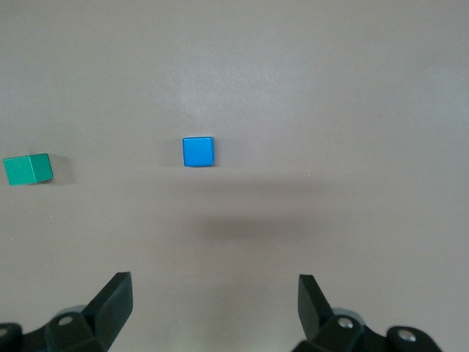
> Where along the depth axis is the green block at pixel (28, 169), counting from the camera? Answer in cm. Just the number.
50.3
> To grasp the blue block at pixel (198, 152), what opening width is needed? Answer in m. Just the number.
0.057
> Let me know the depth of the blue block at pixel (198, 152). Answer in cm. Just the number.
49.6
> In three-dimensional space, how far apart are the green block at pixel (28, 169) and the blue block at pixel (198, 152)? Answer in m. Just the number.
0.308
